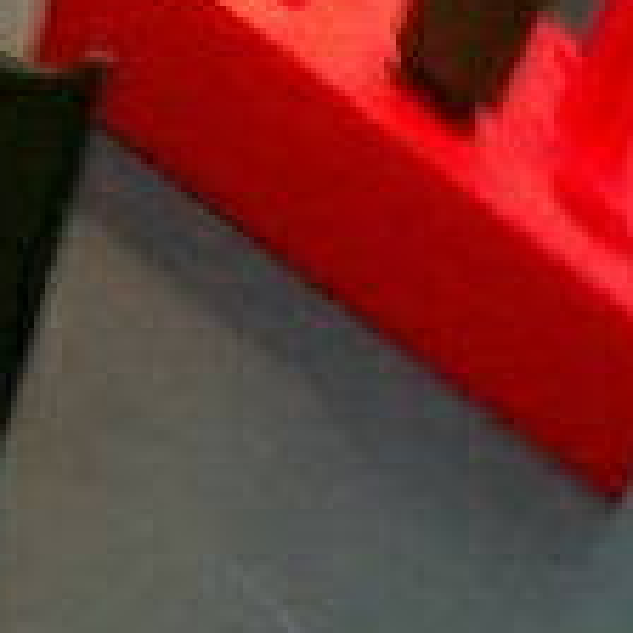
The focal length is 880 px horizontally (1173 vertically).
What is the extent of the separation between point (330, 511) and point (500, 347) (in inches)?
3.23

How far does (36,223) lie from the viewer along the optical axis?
177mm

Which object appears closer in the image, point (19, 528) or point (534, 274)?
point (19, 528)

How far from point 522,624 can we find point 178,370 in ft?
0.347

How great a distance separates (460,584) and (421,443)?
0.040m

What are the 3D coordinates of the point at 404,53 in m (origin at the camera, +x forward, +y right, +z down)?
(0.297, 0.030, -0.068)

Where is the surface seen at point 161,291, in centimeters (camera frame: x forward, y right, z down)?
(26.3, -4.4, -0.6)

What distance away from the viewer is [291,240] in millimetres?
297

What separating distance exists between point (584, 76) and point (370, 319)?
0.432 ft

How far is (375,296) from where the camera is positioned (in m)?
0.295

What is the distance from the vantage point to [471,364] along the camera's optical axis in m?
0.293

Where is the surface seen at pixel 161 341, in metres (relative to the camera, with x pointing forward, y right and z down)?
(0.250, -0.041, 0.005)

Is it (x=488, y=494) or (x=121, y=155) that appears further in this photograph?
(x=121, y=155)

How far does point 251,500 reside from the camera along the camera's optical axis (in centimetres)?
22.7

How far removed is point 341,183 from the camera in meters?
0.285

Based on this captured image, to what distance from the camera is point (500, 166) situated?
0.295 metres

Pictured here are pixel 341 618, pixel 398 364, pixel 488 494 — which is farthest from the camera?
pixel 398 364

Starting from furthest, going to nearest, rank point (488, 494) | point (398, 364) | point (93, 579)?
point (398, 364)
point (488, 494)
point (93, 579)

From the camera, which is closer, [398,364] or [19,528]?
[19,528]

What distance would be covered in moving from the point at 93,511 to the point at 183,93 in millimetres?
121

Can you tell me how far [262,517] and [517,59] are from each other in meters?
0.141

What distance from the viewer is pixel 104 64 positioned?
6.50 inches

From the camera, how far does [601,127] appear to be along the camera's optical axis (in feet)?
1.150
